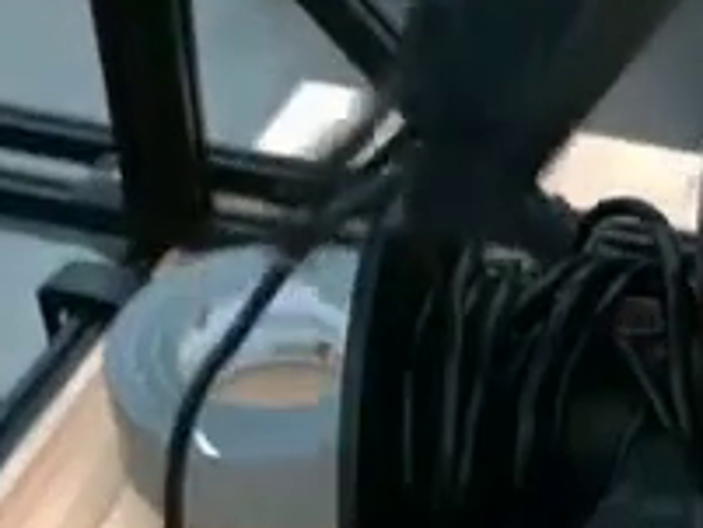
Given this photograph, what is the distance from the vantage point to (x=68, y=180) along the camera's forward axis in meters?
0.64

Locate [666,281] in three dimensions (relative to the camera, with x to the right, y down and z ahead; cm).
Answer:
(3.2, 0.2, 11.3)

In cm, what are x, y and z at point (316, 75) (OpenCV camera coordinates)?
(-5.5, -36.6, 228.1)

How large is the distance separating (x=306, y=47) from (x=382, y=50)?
6.201 ft

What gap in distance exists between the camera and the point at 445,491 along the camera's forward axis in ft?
0.36

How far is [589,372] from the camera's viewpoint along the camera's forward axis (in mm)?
114

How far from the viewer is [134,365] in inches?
18.95

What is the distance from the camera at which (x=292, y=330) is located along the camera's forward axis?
52.3 cm

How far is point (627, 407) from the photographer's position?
0.11 m

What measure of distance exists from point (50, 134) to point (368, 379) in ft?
1.96

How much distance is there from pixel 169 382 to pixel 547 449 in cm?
37.2

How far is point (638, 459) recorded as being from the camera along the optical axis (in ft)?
0.32

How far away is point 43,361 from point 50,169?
15.6 cm

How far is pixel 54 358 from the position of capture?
56.0cm

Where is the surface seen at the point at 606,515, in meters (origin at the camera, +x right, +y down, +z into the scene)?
(0.020, 0.020, 0.086)

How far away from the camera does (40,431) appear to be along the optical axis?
523 mm
